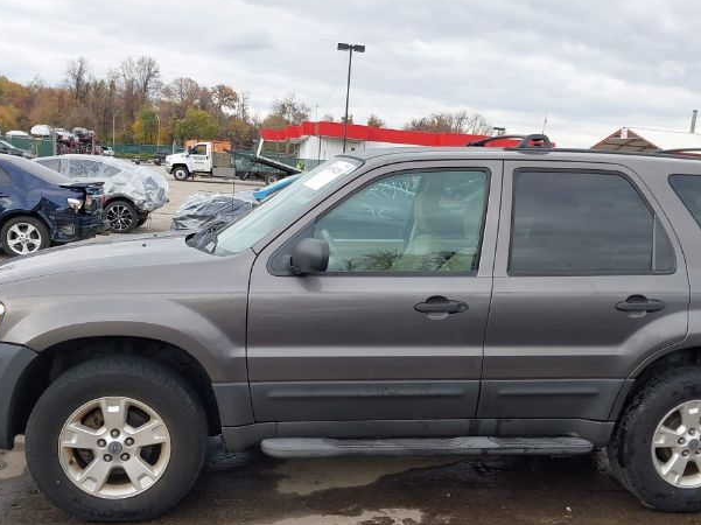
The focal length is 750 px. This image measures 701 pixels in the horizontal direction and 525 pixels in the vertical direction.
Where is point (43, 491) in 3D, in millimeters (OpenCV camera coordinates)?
(-1489, 1115, 3674)

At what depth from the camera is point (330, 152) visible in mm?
59838

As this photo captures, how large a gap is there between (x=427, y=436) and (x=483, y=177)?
4.59 ft

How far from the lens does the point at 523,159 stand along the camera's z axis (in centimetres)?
404

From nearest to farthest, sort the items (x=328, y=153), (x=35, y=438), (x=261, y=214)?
(x=35, y=438) → (x=261, y=214) → (x=328, y=153)

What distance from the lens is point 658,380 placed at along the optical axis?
3.93 m

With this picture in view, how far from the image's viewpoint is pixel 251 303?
3.64m

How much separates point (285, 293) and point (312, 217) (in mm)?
430

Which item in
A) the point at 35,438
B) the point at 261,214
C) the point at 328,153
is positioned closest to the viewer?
the point at 35,438

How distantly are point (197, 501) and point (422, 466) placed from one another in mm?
1407

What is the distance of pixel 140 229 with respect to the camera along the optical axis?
1681cm

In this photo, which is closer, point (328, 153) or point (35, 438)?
point (35, 438)

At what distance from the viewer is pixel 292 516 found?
3.87 m

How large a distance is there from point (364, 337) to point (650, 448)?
168cm

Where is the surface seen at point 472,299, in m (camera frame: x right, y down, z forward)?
(0.62, 0.19, 3.74)

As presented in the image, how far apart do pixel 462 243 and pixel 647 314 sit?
3.43 feet

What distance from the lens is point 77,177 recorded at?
50.3ft

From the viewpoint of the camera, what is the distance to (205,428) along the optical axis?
3696mm

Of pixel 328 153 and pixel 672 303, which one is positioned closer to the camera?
pixel 672 303

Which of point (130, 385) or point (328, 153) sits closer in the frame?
point (130, 385)

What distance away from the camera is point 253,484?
4266 mm

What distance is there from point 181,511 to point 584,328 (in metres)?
2.30

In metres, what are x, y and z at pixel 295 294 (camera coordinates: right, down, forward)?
(-0.26, 0.16, 3.65)
